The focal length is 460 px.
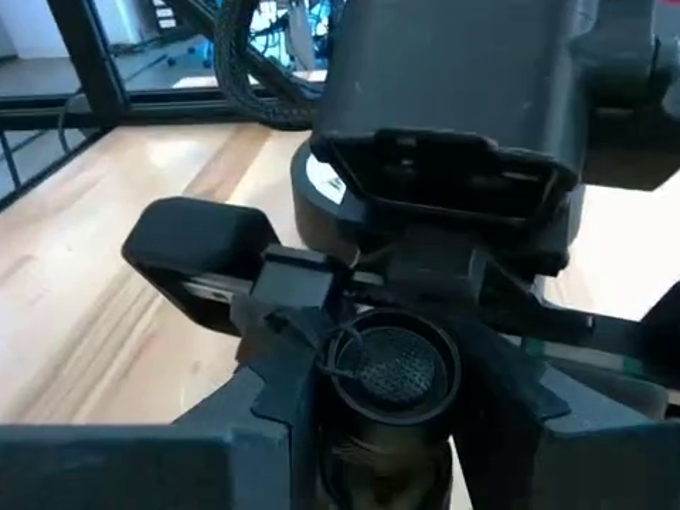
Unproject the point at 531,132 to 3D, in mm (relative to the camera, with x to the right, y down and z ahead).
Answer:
(37, -24, 88)

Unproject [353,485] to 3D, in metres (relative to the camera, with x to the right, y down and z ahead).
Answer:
(0.003, 0.046, 0.091)

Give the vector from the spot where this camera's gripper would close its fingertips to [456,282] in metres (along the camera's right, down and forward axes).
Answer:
(0.017, -0.012, 0.008)

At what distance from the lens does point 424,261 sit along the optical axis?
121mm

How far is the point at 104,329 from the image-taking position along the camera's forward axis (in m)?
0.27

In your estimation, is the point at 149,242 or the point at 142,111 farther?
the point at 142,111

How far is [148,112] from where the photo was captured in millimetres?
515

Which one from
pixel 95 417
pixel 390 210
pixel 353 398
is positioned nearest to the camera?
pixel 353 398

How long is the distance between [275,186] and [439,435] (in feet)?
1.06

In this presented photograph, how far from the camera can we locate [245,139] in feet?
1.55

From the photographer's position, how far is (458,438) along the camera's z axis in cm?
9.1

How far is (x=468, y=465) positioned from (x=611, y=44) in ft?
0.29

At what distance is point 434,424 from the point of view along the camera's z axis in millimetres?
78

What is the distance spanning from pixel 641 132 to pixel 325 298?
0.271 ft

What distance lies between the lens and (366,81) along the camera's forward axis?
9.9cm

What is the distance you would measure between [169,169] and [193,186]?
5.1 cm

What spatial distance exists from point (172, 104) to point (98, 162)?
0.355 feet

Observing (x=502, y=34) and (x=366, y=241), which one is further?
(x=366, y=241)

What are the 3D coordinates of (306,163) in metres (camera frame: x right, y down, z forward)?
(-0.022, -0.062, 0.315)

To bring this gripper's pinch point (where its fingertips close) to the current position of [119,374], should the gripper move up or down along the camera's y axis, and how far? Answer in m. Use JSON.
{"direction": "down", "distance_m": 0.043}

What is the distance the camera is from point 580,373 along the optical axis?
108 millimetres

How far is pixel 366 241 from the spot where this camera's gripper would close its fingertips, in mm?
32

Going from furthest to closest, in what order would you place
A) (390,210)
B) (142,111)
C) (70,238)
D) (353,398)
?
1. (142,111)
2. (70,238)
3. (390,210)
4. (353,398)

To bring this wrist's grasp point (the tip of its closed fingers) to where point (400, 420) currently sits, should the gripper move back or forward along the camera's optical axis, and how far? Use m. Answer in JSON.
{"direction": "back", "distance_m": 0.032}

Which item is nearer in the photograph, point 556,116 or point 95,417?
point 556,116

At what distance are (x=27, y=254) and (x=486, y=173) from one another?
0.35m

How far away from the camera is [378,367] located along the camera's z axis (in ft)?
0.28
